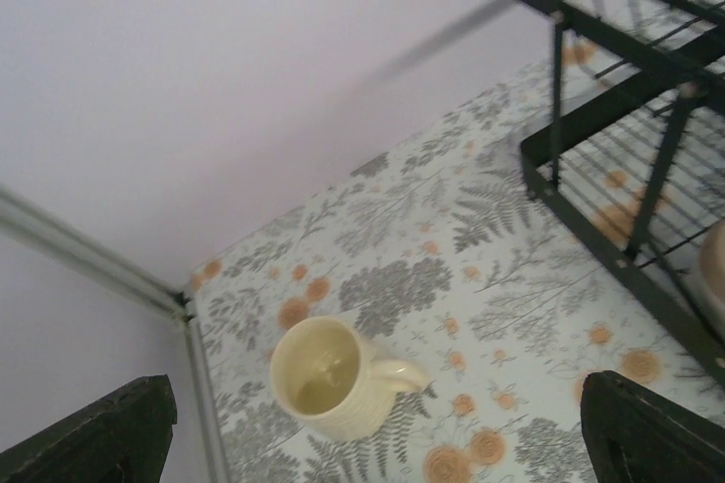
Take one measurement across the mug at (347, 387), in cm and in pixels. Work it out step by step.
Real size ~ 12.0 cm
Edge pixels: (277, 345), (388, 412)
Apparent size = sqrt((388 - 277)**2 + (412 - 345)**2) = 130 px
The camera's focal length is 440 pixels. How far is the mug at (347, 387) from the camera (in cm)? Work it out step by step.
Depth = focal length * real size / apparent size = 440 * 12.0 / 130 = 40.6 cm
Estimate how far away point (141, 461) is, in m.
0.084
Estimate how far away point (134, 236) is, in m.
0.536
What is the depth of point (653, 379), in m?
0.357
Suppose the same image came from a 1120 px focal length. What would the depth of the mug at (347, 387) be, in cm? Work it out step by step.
Depth = focal length * real size / apparent size = 1120 * 12.0 / 130 = 103.4 cm
